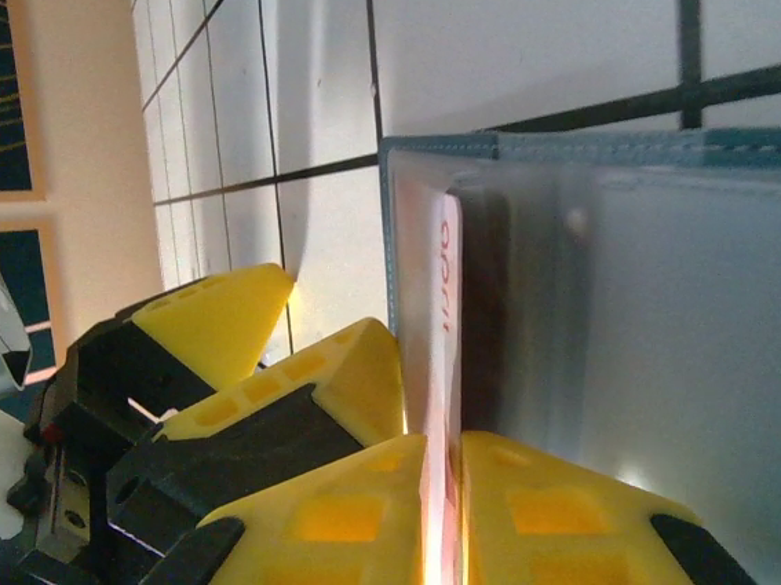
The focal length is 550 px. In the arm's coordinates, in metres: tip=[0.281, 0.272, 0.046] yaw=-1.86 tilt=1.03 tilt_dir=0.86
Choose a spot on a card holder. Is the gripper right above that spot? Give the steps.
Card holder: at (652, 337)
Spot straight below the gripper: (569, 419)
Offset right in the picture ≈ 0.020 m
Offset up in the picture ≈ 0.021 m
Picture right, in the arm's axes = (cos(yaw), sin(yaw)) = (cos(-1.86), sin(-1.86)) = (-0.285, -0.958)
Picture up, in the arm's axes = (-sin(yaw), cos(yaw)) = (0.958, -0.285)
Move = offset right × picture right + offset up × picture up = 0.020 × (-0.285, -0.958) + 0.021 × (0.958, -0.285) = (0.014, -0.025) m
Goal = tip + move = (0.281, 0.272) + (0.014, -0.025) = (0.295, 0.247) m
Length of the move = √(0.014² + (-0.025)²) = 0.029 m
Lined up (within 0.02 m)? 0.029 ≥ 0.02, so no
